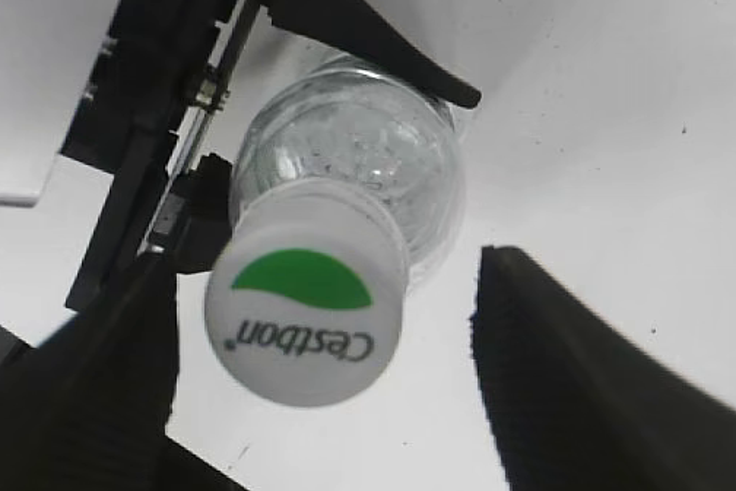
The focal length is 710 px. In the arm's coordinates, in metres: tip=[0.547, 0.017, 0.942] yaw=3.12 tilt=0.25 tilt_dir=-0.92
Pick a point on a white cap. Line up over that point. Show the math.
White cap: at (304, 311)
Where the gripper would land: (328, 302)
Offset right in the picture ≈ -0.001 m
Offset up in the picture ≈ 0.005 m
Picture right, in the arm's axes = (cos(yaw), sin(yaw)) = (cos(3.12), sin(3.12)) = (-1.000, 0.022)
Picture up, in the arm's axes = (-sin(yaw), cos(yaw)) = (-0.022, -1.000)
Move = offset right * picture right + offset up * picture up = -0.001 * (-1.000, 0.022) + 0.005 * (-0.022, -1.000) = (0.001, -0.005) m
New position = tip + move = (0.547, 0.017) + (0.001, -0.005) = (0.548, 0.012) m
Distance to move = sqrt(0.001^2 + (-0.005)^2) = 0.005 m
Lined up before the move (within 0.02 m)? 0.005 < 0.02, so yes
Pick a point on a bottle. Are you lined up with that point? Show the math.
Bottle: at (370, 142)
Where the gripper would land: (328, 302)
Offset right in the picture ≈ 0.003 m
Offset up in the picture ≈ 0.017 m
Picture right, in the arm's axes = (cos(yaw), sin(yaw)) = (cos(3.12), sin(3.12)) = (-1.000, 0.022)
Picture up, in the arm's axes = (-sin(yaw), cos(yaw)) = (-0.022, -1.000)
Move = offset right * picture right + offset up * picture up = 0.003 * (-1.000, 0.022) + 0.017 * (-0.022, -1.000) = (-0.003, -0.017) m
New position = tip + move = (0.547, 0.017) + (-0.003, -0.017) = (0.544, 0.000) m
Distance to move = sqrt((-0.003)^2 + (-0.017)^2) = 0.017 m
Lined up (within 0.02 m)? 0.017 < 0.02, so yes
